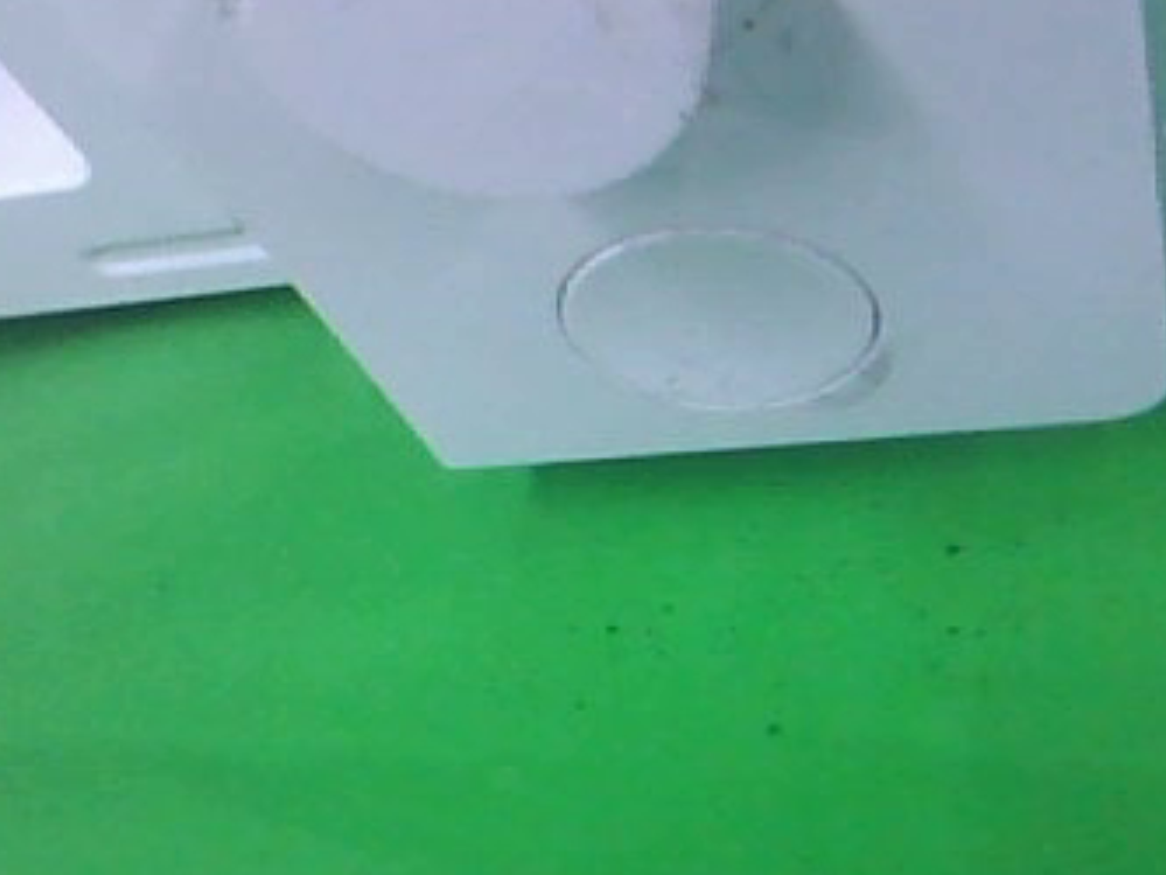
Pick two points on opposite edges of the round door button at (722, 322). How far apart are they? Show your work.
Real size ≈ 3.3 cm
Edges: (558, 322), (877, 322)
Size in the image = 877 - 558 = 319 px
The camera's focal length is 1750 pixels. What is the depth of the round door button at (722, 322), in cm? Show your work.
Distance from the camera = focal length × real size / size in the image = 1750 × 3.3 / 319 = 18.1 cm
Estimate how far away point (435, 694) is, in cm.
24.4
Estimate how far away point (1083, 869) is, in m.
0.205
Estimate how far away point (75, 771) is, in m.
0.261
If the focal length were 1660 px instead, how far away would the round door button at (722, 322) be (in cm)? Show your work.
Distance from the camera = focal length × real size / size in the image = 1660 × 3.3 / 319 = 17.2 cm
